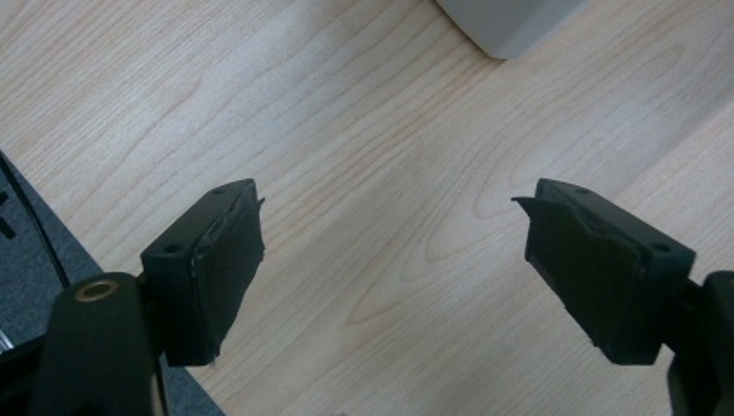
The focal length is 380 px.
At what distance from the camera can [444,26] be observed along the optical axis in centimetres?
17.7

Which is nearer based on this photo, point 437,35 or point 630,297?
point 630,297

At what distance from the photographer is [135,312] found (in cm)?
6.2

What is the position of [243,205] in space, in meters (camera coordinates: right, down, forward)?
(-0.031, -0.001, 0.094)

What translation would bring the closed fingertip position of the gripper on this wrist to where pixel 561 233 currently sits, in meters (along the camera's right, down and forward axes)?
(0.037, 0.004, -0.021)

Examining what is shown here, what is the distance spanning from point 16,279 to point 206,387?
92.1 cm

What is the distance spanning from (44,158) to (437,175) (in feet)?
0.595

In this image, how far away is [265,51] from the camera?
0.175 meters

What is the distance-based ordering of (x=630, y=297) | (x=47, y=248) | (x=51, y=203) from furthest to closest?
(x=47, y=248)
(x=51, y=203)
(x=630, y=297)

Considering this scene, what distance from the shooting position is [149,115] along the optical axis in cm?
17.3

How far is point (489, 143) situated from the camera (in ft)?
0.582

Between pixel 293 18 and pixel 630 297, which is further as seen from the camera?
pixel 293 18

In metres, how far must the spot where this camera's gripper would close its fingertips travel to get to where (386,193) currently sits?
0.065

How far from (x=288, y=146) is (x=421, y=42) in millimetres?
80

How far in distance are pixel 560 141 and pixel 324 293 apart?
133mm

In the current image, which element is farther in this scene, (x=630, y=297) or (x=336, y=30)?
(x=336, y=30)

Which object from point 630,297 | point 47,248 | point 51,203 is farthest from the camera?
point 47,248

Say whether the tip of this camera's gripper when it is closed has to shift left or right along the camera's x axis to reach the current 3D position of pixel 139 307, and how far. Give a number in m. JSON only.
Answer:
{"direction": "left", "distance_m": 0.049}

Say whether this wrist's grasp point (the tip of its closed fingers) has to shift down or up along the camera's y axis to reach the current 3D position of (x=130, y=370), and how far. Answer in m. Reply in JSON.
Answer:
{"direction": "down", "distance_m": 0.020}

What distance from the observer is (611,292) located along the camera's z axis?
7.5cm

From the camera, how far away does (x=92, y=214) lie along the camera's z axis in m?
0.171

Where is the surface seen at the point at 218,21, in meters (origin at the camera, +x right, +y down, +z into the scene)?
(-0.069, -0.087, 0.174)

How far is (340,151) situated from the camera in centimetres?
17.5

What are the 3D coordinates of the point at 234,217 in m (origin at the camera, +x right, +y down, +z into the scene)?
(-0.031, 0.002, 0.089)

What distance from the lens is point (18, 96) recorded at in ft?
0.562

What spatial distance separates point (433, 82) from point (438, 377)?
5.45 inches

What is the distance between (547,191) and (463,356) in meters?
0.107
